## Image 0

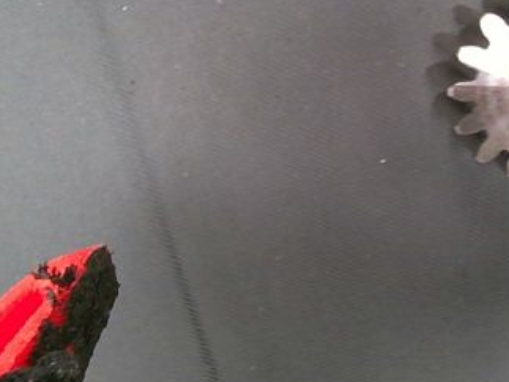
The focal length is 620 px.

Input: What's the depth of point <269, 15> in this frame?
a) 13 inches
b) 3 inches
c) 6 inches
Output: c)
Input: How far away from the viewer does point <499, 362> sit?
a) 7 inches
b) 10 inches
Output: a)
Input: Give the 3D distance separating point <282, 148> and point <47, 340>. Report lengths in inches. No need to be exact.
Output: 4 inches
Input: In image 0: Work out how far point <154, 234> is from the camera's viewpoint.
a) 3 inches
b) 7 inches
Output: b)
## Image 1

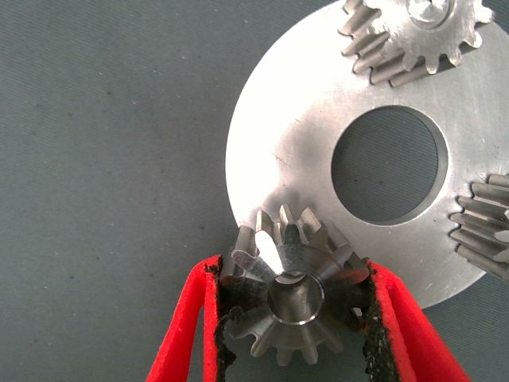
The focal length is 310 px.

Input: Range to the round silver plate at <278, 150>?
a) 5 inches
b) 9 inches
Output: a)
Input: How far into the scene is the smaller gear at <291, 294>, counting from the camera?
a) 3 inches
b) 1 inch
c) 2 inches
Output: a)
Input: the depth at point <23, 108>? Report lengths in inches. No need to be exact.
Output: 5 inches
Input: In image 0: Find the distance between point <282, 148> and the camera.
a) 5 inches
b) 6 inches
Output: b)
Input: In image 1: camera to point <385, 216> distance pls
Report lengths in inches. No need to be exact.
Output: 6 inches
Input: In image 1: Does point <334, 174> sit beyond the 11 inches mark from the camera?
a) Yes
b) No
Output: b)
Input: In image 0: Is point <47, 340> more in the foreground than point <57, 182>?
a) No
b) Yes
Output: b)
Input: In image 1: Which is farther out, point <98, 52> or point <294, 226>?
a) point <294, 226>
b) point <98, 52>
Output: b)
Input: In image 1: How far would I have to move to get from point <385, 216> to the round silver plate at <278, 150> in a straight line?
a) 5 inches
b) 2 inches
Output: b)
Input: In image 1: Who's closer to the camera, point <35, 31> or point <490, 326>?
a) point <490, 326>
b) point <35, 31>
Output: b)
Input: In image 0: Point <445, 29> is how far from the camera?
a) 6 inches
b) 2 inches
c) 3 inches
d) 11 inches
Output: a)
